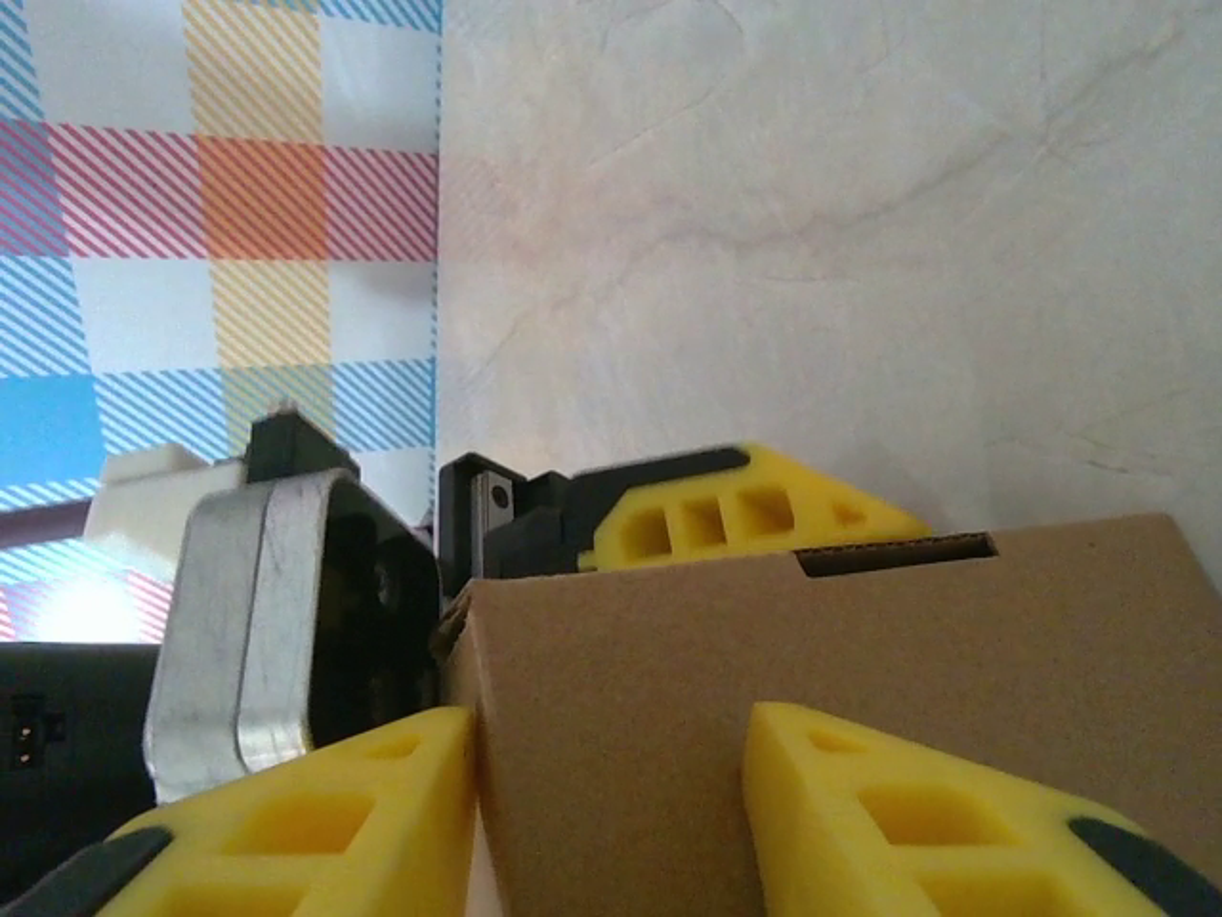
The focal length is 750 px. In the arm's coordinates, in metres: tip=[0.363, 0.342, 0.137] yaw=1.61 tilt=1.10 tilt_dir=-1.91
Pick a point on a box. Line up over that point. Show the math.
Box: at (1051, 658)
Where the gripper would land: (614, 744)
Gap right in the image ~ 0.013 m
Gap up in the image ~ 0.002 m
Image right, in the arm's axes = (cos(yaw), sin(yaw)) = (cos(1.61), sin(1.61)) = (-0.039, 0.999)
Image up, in the arm's axes = (-sin(yaw), cos(yaw)) = (-0.999, -0.039)
Move = gap right * image right + gap up * image up = 0.013 * (-0.039, 0.999) + 0.002 * (-0.999, -0.039) = (-0.003, 0.013) m
Target = tip + move = (0.363, 0.342) + (-0.003, 0.013) = (0.360, 0.355) m
Distance to move = sqrt((-0.003)**2 + 0.013**2) = 0.013 m
Lined up before moving (within 0.02 m)? 0.013 < 0.02, so yes
